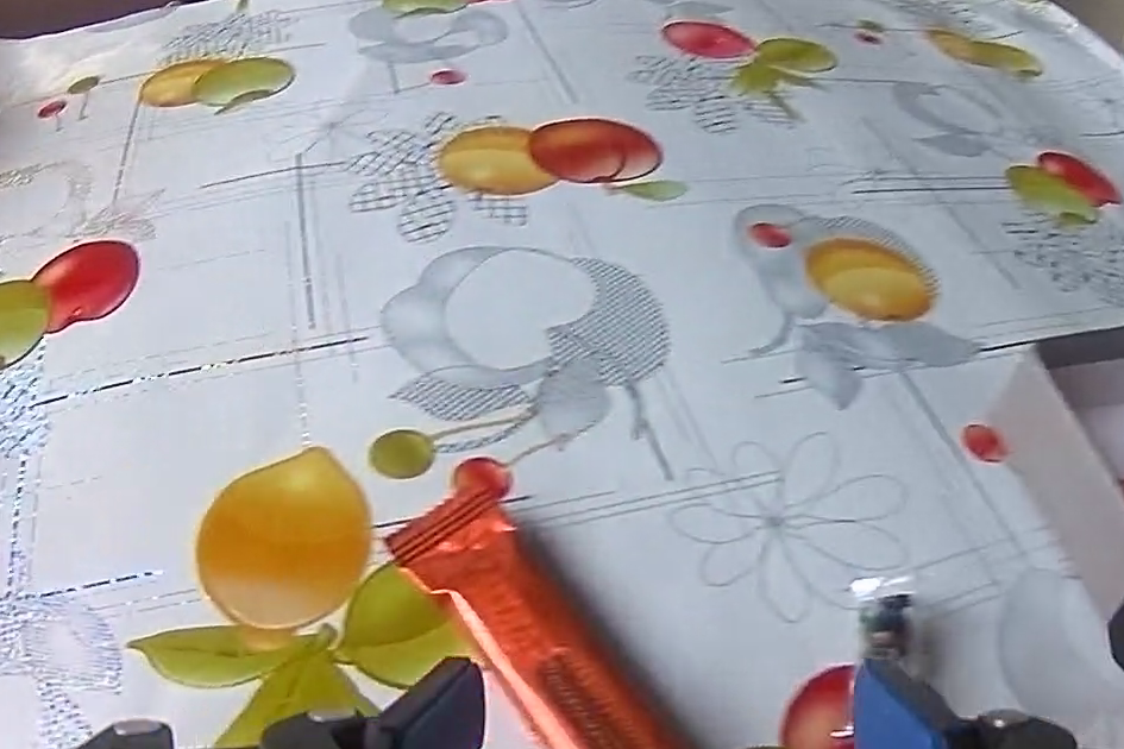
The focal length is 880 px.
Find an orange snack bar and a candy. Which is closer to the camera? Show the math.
Orange snack bar: pixel (573, 680), depth: about 20.7 cm
Candy: pixel (885, 620), depth: about 23.3 cm
Compare the depths: 20.7 < 23.3
Closer to the camera: orange snack bar
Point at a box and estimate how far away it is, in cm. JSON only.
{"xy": [1036, 432], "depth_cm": 27.8}
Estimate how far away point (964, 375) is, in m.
0.32
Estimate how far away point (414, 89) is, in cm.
40.7
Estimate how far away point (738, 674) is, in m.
0.23
